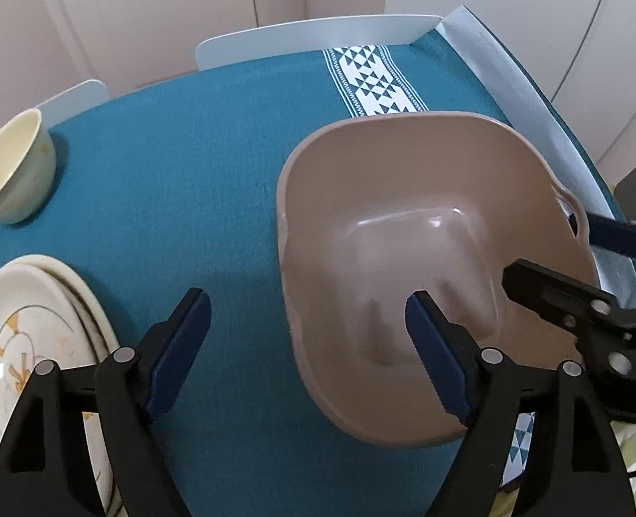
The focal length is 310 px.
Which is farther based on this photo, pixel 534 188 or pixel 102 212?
pixel 102 212

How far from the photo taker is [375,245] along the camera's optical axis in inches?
7.52

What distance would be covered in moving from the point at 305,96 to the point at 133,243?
0.639ft

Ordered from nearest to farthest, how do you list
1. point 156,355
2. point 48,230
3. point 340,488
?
point 156,355, point 340,488, point 48,230

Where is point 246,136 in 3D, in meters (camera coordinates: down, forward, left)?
(-0.102, 0.237, 0.060)

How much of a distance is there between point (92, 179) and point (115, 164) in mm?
27

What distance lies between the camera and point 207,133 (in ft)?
0.779

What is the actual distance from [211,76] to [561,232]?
0.324 m

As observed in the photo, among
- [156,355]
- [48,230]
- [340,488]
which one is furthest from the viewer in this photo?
[48,230]

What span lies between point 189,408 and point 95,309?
0.078 metres

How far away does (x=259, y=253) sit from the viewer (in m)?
0.196

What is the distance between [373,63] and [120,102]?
10.56 inches

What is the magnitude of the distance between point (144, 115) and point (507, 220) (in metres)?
0.327

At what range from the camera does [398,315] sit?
177 millimetres

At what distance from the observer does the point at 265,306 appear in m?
0.183

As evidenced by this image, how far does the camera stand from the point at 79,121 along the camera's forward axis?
23.2 centimetres

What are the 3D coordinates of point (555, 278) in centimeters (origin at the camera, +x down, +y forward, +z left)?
(1.2, 10.7, -10.6)

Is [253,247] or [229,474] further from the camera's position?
[253,247]

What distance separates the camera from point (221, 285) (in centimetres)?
18.6

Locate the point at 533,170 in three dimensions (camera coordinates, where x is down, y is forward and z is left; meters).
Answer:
(-0.048, 0.143, -0.129)

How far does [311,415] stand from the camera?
0.516 ft

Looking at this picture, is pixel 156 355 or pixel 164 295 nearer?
pixel 156 355

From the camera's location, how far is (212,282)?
0.613ft
